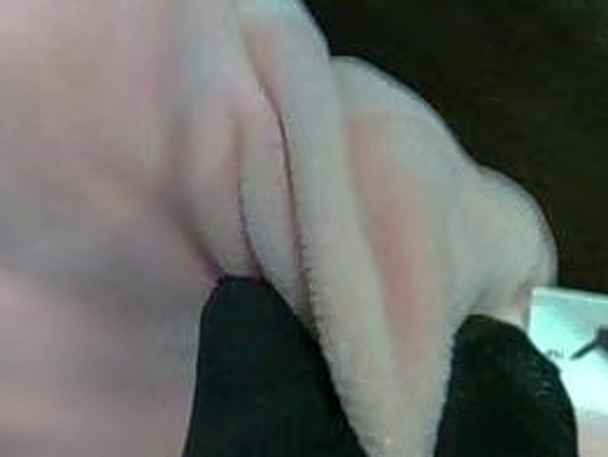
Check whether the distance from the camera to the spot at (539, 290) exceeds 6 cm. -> yep
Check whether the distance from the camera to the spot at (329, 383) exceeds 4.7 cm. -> yep
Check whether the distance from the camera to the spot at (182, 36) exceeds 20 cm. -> nope
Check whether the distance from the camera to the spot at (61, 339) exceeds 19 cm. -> nope
